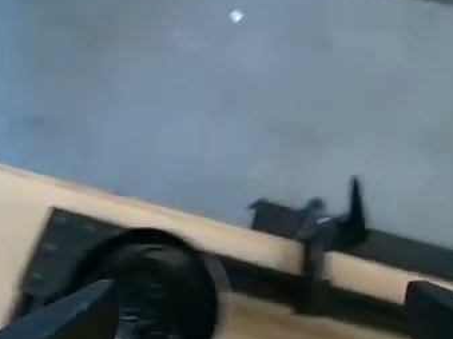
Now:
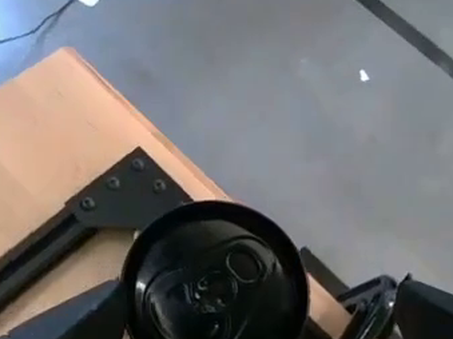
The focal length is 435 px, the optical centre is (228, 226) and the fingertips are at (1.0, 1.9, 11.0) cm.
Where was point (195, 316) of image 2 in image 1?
[139, 330]
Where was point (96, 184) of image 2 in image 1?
[36, 258]
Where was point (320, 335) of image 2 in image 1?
[283, 277]
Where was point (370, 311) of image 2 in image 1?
[313, 235]
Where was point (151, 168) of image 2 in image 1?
[74, 218]
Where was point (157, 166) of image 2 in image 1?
[76, 214]
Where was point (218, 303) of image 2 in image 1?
[149, 314]
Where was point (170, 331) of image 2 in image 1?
out of view
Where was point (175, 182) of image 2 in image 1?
[99, 219]
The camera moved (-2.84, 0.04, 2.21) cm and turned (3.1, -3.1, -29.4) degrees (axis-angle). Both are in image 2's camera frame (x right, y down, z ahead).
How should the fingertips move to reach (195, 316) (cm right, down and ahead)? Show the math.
In image 1: (139, 330)
Lens distortion: small
Without the rotation = (139, 330) rotated by (-3.1, 3.1, 29.4) degrees = (116, 301)
Disparity in x = 116 - 195 = -79 px
Pixels from centre = 116 - 228 = -112 px
Depth = (focal length * move right - pixels from centre * move ahead) / disparity = (435 * (-2.84) - (-112) * 2.21) / (-79) = (-1235.4 - (-247.52)) / (-79) = -987.88 / (-79) = 12.5 cm
Right of the camera = (x - centre x) * depth / focal length = (195 - 228) * 12.5 / 435 = -0.9 cm
Down from the camera = (y - centre y) * depth / focal length = (316 - 226) * 12.5 / 435 = 2.6 cm
From the fingertips = (right, down, depth) - fingertips = (-0.9, 2.6, 12.5) - (1.0, 1.9, 11.0) = (-1.9, 0.7, 1.5) cm
Would the fingertips close on that exact spot? maybe
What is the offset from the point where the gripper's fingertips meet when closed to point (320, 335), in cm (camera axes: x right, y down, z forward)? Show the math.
In image 1: (283, 277)
Lens distortion: small
Without the rotation = (283, 277) rotated by (-3.1, 3.1, 29.4) degrees = (268, 327)
Disparity in x = 268 - 320 = -52 px
Pixels from centre = 268 - 228 = 40 px
Depth = (focal length * move right - pixels from centre * move ahead) / disparity = (435 * (-2.84) - 40 * 2.21) / (-52) = (-1235.4 - 88.4) / (-52) = -1323.8 / (-52) = 25.5 cm
Right of the camera = (x - centre x) * depth / focal length = (320 - 228) * 25.5 / 435 = 5.4 cm
Down from the camera = (y - centre y) * depth / focal length = (335 - 226) * 25.5 / 435 = 6.4 cm
From the fingertips = (right, down, depth) - fingertips = (5.4, 6.4, 25.5) - (1.0, 1.9, 11.0) = (4.4, 4.5, 14.5) cm
Would the fingertips close on that exact spot? no
